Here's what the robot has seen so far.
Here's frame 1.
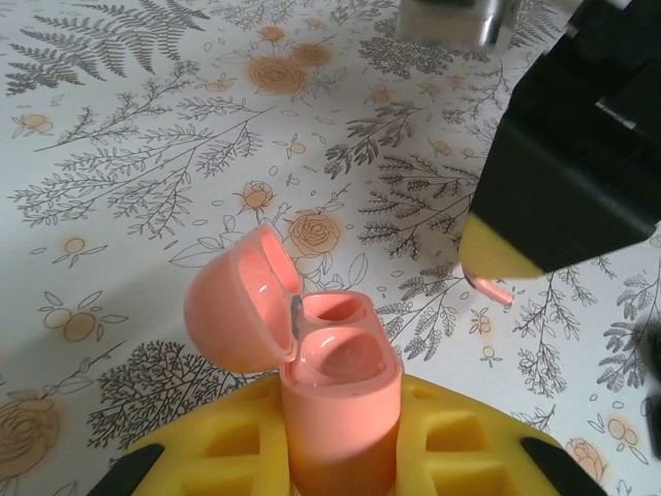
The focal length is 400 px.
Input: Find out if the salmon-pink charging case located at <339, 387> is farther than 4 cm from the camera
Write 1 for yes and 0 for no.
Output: 1
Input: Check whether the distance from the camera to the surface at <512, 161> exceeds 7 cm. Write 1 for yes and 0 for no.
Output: 1
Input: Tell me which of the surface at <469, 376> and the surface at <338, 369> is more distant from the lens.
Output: The surface at <469, 376>
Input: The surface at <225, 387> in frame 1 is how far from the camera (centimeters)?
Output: 16.3 cm
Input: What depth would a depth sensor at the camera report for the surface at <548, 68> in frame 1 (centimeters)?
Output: 12.0 cm
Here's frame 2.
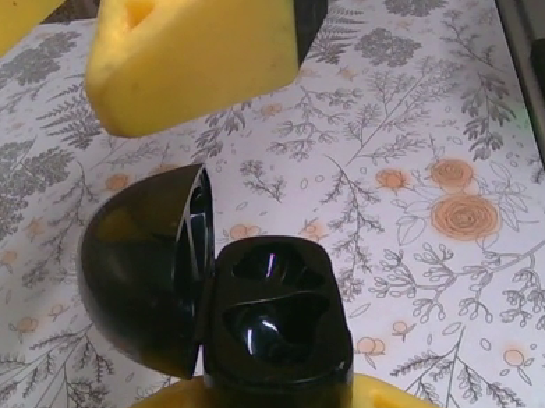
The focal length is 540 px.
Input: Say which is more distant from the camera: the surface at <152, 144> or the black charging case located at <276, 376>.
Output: The surface at <152, 144>
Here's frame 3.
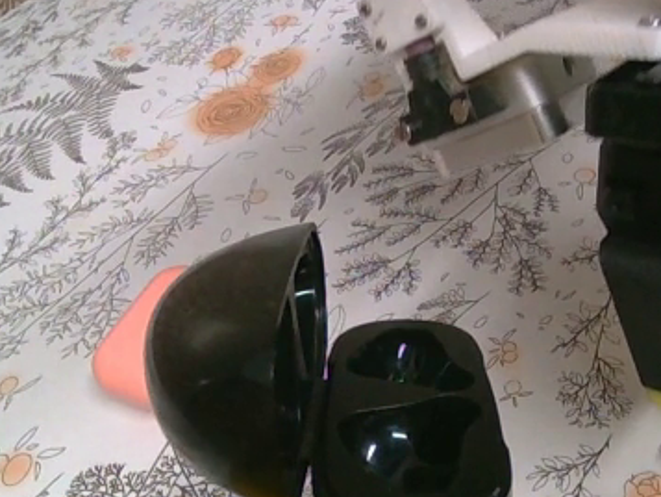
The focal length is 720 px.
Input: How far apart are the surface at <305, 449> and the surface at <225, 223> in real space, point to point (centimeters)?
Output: 26.7 cm
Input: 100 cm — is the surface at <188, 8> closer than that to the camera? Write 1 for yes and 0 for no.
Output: 1
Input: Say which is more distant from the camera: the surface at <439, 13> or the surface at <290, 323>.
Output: The surface at <439, 13>
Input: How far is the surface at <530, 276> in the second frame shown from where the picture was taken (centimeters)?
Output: 28.9 cm
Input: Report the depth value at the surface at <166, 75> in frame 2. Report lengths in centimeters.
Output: 8.3 cm
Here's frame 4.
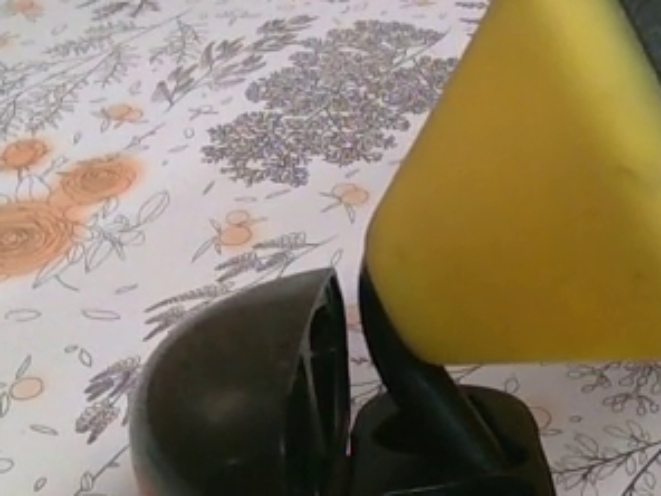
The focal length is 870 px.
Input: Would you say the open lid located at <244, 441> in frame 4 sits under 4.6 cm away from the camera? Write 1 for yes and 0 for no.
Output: 0
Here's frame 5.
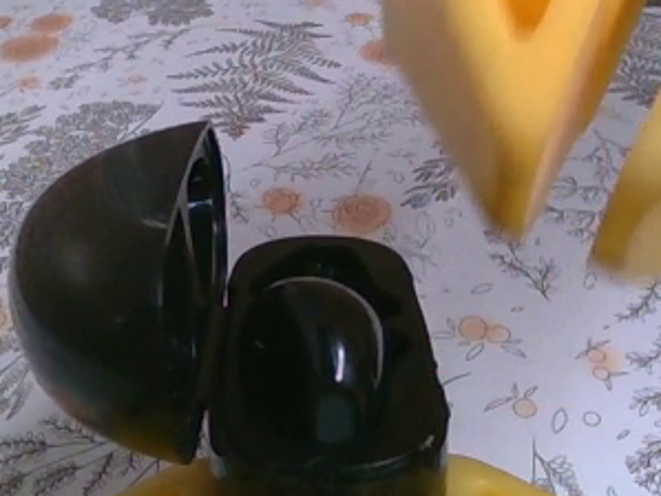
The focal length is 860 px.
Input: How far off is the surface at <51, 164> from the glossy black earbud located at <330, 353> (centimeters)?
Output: 40.2 cm
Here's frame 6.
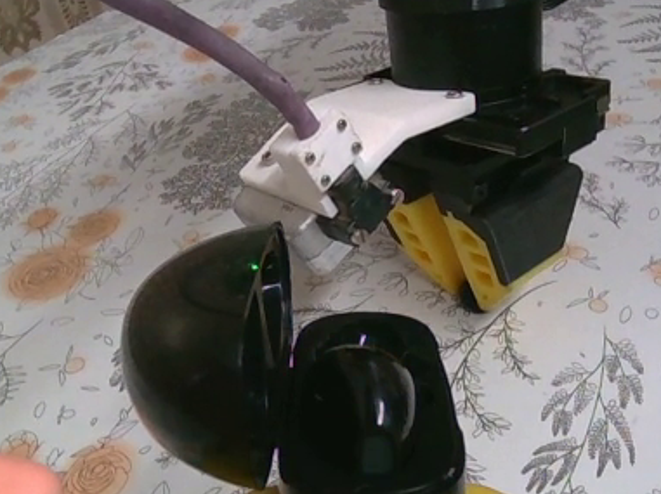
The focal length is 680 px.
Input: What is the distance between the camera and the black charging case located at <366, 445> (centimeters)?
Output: 6.5 cm
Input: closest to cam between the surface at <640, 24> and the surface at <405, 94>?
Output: The surface at <405, 94>
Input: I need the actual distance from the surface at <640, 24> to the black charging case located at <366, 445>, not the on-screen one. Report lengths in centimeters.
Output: 55.6 cm
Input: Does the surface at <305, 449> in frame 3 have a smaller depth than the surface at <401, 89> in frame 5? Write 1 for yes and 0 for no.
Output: 1
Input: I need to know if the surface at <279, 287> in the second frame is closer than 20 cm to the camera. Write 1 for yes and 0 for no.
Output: 1
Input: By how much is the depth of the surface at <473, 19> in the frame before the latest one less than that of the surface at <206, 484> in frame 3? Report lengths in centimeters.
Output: 18.1 cm
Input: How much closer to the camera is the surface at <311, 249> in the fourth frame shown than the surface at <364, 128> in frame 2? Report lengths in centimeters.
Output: 9.8 cm
